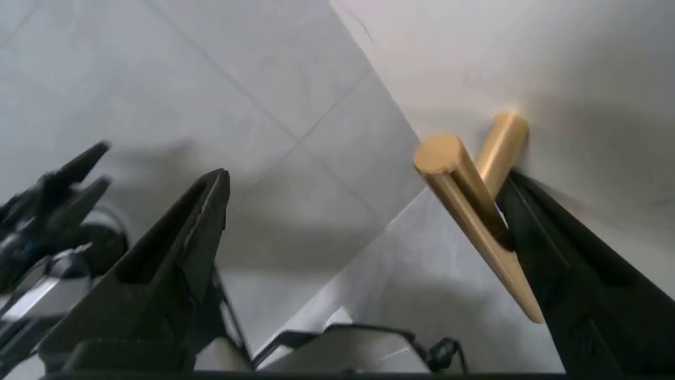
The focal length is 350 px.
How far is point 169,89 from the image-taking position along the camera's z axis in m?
0.51

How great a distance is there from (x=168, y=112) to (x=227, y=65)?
0.380 ft

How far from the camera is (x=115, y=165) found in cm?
55.1

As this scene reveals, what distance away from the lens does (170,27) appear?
462mm

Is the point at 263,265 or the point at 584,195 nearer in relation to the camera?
the point at 584,195

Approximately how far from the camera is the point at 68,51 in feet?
1.43

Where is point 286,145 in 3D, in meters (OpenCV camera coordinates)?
(-0.096, -0.083, 0.636)

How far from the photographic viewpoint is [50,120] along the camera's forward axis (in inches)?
18.82

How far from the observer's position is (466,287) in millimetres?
759

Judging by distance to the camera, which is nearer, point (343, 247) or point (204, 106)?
point (204, 106)

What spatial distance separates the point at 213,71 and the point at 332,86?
0.20 metres

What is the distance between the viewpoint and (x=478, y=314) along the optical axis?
2.363ft

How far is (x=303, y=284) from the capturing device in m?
0.92

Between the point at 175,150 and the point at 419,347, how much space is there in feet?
1.83

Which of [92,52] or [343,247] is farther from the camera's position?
[343,247]

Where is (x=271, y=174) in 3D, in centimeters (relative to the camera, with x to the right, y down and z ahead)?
(-12.9, -3.0, 66.5)

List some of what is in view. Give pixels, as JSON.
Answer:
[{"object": "bar", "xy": [476, 201]}]

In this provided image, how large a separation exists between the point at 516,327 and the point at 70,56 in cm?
84.6
